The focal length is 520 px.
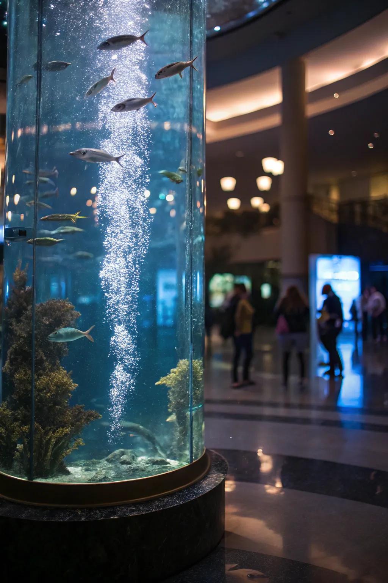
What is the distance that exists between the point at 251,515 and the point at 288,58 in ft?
44.2

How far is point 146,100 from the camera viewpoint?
3.10m

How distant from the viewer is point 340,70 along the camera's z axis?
16125mm

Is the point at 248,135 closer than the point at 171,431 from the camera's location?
No

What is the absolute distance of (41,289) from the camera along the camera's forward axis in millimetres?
3031

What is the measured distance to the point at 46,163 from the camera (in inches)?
121

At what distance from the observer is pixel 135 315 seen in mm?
3131

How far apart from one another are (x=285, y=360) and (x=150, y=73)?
657 cm

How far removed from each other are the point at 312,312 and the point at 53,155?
48.8 feet

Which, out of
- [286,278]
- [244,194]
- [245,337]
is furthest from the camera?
[244,194]

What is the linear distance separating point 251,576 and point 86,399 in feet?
4.38

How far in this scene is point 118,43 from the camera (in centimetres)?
300

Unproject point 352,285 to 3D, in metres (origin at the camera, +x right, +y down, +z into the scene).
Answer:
(5.73, -0.20, 18.81)

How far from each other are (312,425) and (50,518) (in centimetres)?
420

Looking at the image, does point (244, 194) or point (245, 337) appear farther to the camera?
point (244, 194)

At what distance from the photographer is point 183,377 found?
3.28 meters

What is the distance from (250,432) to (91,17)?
177 inches

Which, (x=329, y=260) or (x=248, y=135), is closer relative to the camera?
(x=329, y=260)

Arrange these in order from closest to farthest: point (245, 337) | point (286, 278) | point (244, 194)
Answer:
point (245, 337) < point (286, 278) < point (244, 194)

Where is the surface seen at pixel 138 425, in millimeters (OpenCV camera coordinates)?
(-335, 807, 3150)

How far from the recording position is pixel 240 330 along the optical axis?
29.5 ft

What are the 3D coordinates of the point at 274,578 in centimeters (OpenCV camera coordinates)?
(44, 156, 283)

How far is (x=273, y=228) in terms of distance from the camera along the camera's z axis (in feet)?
79.7
